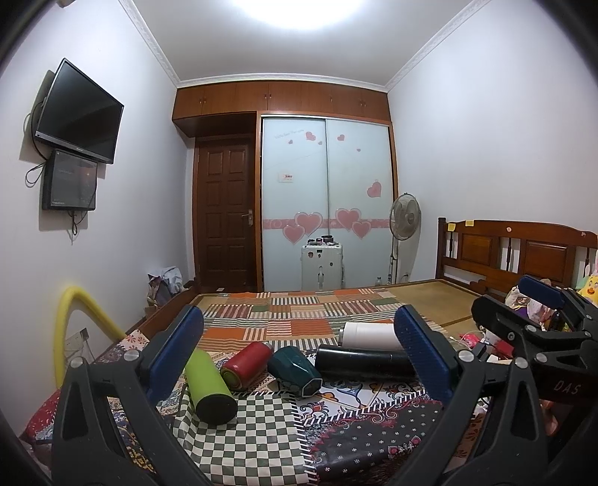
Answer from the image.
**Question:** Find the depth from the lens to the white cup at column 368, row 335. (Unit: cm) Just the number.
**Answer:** 41.9

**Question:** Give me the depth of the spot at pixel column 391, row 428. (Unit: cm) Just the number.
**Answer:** 22.8

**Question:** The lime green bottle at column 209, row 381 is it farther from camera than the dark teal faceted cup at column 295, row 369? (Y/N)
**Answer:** N.

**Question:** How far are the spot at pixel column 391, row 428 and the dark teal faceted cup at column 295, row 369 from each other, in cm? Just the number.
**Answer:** 18.8

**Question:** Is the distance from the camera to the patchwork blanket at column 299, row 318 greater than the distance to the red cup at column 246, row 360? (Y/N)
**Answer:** Y.

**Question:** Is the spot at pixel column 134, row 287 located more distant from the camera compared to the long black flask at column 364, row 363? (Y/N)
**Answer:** Y.

